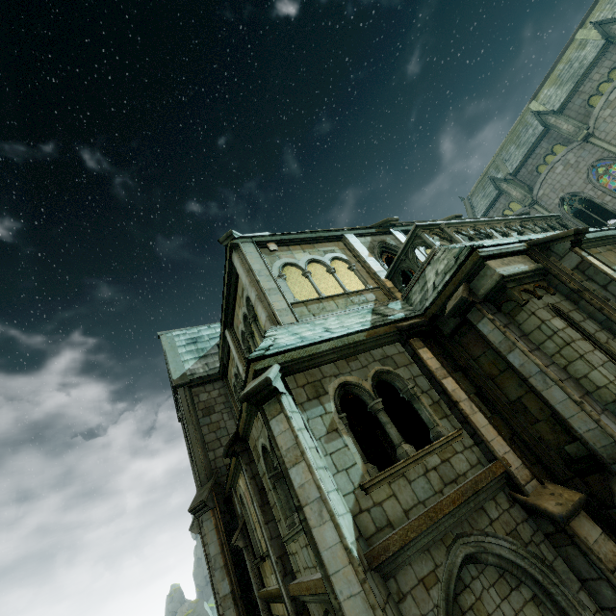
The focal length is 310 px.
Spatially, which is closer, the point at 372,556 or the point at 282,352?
the point at 372,556

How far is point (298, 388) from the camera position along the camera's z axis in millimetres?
6227

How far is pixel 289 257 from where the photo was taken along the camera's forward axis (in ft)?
35.7

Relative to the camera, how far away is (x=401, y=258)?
1033 centimetres

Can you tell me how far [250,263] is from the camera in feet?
32.4

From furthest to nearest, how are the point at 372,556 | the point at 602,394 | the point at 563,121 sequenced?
the point at 563,121
the point at 602,394
the point at 372,556

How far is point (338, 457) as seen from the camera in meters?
5.47

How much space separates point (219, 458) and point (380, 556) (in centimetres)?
1141

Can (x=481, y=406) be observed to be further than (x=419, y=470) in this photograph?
Yes

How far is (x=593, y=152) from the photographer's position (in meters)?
24.8

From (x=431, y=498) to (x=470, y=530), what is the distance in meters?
0.73

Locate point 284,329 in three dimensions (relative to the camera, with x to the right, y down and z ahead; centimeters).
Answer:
(-61, 56, 799)

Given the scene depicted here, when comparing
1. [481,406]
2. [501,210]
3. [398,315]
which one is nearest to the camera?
[481,406]

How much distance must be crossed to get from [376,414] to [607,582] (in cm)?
410

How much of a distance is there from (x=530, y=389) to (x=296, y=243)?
8.28m

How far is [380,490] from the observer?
17.3 ft

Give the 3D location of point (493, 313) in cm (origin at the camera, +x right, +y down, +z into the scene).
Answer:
(408, 12, 679)

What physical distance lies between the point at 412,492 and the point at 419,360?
9.42 feet

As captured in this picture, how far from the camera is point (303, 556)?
598cm

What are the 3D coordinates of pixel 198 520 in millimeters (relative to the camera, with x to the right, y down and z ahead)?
(-5403, 10497, 15234)

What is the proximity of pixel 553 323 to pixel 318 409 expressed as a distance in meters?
5.02

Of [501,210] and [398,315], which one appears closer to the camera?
[398,315]

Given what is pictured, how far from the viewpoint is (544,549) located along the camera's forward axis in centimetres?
526
